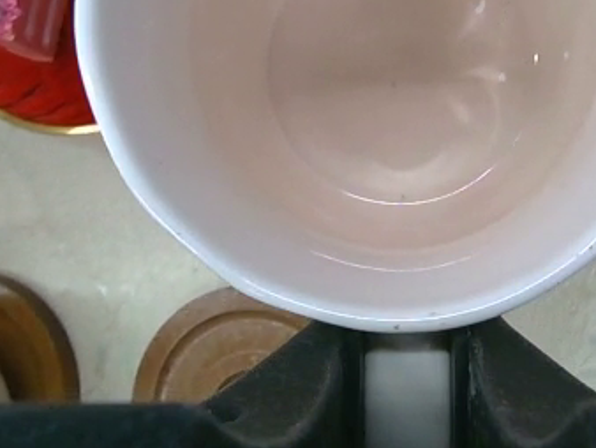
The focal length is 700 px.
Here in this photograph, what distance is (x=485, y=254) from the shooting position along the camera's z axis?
108mm

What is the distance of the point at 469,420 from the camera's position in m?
0.068

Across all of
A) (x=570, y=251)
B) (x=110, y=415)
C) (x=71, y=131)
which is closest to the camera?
(x=110, y=415)

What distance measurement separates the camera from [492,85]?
13.2 centimetres

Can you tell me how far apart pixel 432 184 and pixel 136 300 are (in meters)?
0.215

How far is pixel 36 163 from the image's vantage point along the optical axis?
1.120ft

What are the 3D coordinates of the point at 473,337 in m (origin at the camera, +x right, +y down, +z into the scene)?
(0.025, 0.017, 0.099)

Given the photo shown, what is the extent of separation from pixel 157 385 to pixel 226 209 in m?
0.212

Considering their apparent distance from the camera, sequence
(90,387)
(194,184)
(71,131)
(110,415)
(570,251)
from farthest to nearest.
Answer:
(90,387) → (71,131) → (194,184) → (570,251) → (110,415)

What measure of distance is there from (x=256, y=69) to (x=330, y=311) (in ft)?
0.191

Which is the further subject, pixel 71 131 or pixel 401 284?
pixel 71 131

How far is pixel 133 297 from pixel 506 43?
233 millimetres

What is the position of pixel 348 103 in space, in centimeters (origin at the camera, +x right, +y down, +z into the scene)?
(1.0, -2.4, 13.9)

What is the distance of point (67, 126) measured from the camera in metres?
0.292

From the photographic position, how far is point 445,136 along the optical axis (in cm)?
13.5

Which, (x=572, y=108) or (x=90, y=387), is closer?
(x=572, y=108)

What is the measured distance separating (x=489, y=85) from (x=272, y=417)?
0.280ft

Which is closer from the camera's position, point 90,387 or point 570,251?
point 570,251

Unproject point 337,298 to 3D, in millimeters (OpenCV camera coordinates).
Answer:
(6, 11, 101)

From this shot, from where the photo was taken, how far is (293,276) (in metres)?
0.105

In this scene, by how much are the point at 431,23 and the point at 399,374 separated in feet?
0.232

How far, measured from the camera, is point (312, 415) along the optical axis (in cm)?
7.3

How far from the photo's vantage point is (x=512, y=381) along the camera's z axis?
0.082 metres
